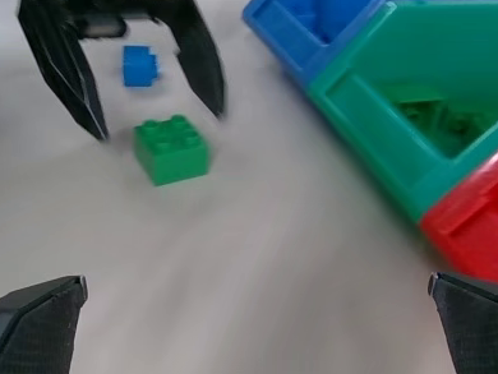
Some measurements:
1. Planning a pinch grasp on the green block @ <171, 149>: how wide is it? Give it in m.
About 0.039 m, judging by the image.
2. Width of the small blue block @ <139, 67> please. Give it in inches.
That'd be about 0.9 in.
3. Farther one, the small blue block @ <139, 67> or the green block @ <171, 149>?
The small blue block is the farther one.
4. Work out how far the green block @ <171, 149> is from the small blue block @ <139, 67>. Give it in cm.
That's roughly 9.8 cm.
